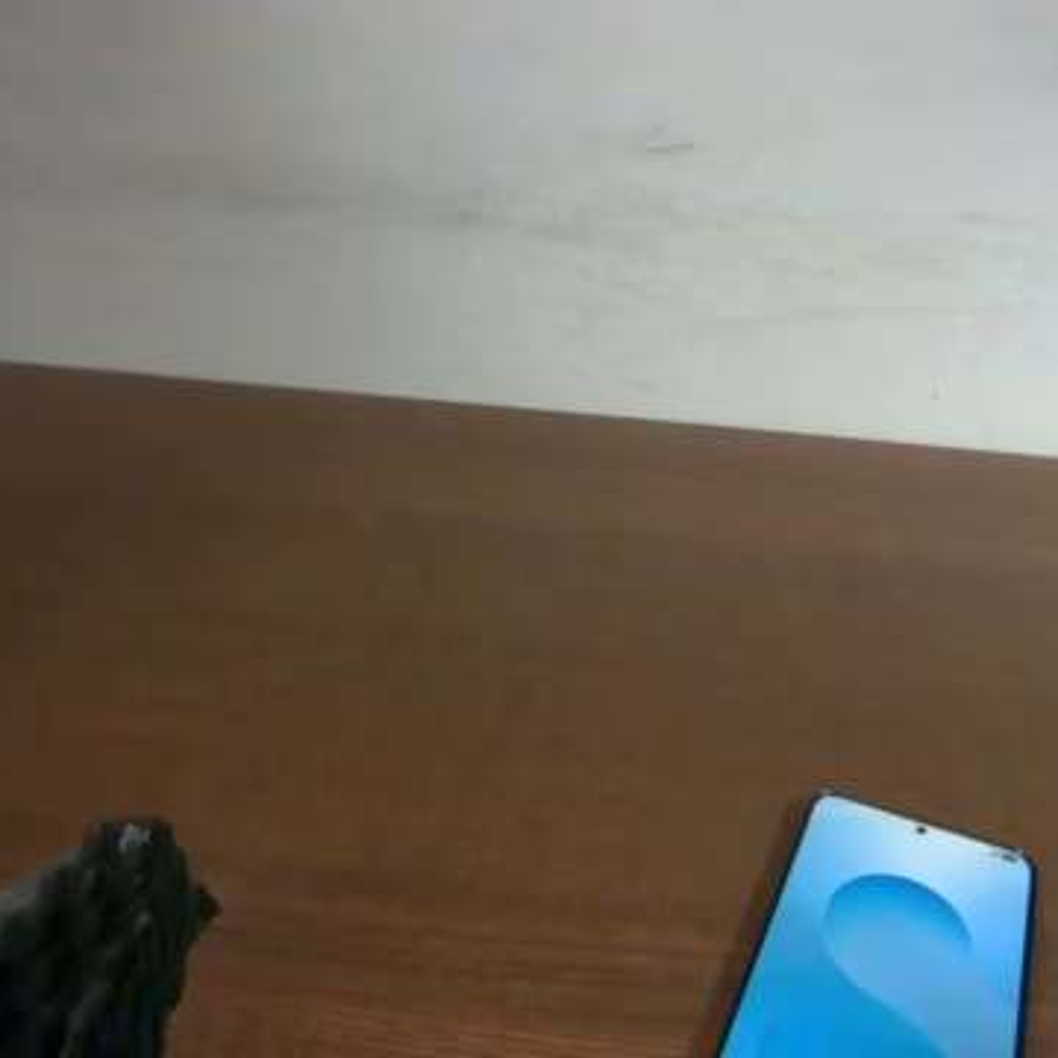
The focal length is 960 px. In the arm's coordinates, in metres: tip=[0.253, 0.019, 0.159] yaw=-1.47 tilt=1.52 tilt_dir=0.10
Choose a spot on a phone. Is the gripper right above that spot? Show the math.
Phone: at (891, 968)
Where the gripper would land: below the picture
Error right in the picture ≈ 0.082 m
Error up in the picture ≈ 0.111 m
Picture right, in the arm's axes = (cos(yaw), sin(yaw)) = (cos(-1.47), sin(-1.47)) = (0.101, -0.995)
Picture up, in the arm's axes = (-sin(yaw), cos(yaw)) = (0.995, 0.101)
Move = error right × picture right + error up × picture up = 0.082 × (0.101, -0.995) + 0.111 × (0.995, 0.101) = (0.119, -0.070) m
Goal = tip + move = (0.253, 0.019) + (0.119, -0.070) = (0.372, -0.051) m
Length of the move = √(0.119² + (-0.070)²) = 0.138 m
Lined up (within 0.02 m)? 0.138 ≥ 0.02, so no
